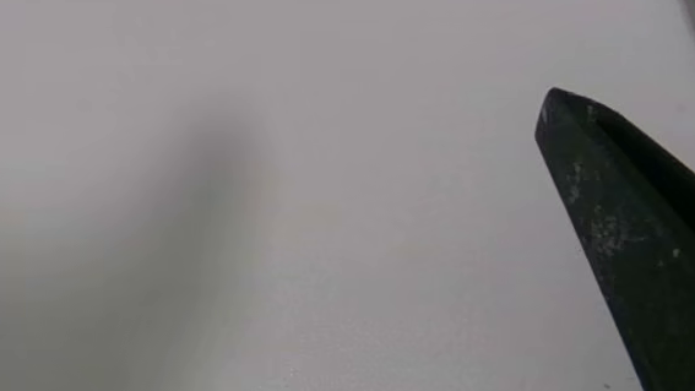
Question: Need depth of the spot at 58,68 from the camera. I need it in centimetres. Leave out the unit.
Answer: 18.6

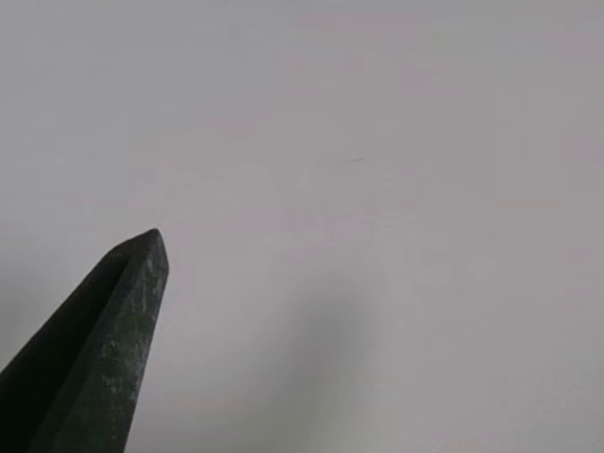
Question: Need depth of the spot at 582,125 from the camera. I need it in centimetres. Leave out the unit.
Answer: 25.2

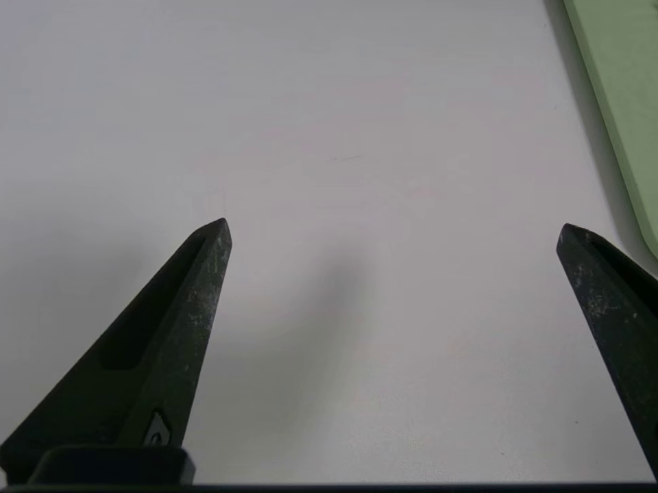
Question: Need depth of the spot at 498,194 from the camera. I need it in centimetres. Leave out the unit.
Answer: 23.4

